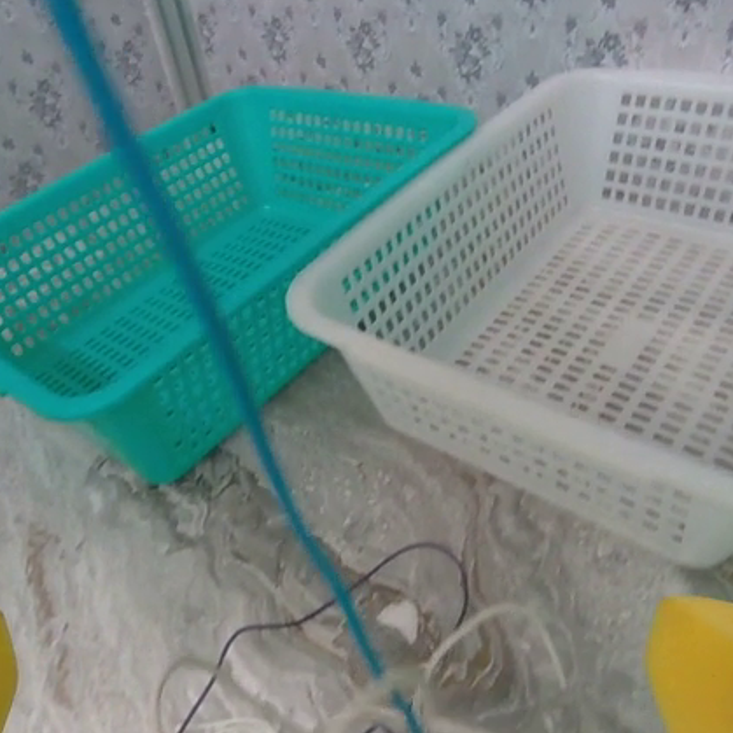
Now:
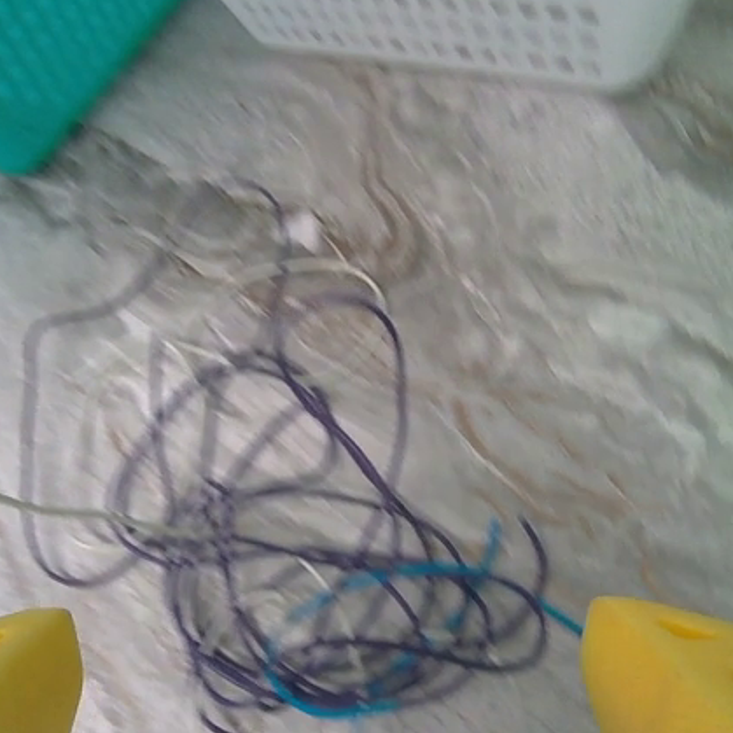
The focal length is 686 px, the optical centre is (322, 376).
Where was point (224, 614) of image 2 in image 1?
out of view
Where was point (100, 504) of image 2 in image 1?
out of view
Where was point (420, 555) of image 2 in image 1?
out of view
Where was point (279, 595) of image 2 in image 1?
out of view
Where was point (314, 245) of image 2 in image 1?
[411, 636]
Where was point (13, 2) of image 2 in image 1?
[205, 372]
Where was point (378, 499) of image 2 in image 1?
out of view
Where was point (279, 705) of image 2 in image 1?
out of view
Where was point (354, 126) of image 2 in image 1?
[458, 525]
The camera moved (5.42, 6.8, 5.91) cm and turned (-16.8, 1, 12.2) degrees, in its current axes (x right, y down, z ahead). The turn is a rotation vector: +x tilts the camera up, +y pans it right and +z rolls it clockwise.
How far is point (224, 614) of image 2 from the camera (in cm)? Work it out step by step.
Match in image 1: out of view, so can't triangulate
Depth ≈ 21.8 cm
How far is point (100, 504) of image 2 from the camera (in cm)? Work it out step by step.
Match in image 1: out of view, so can't triangulate
Depth ≈ 25.0 cm
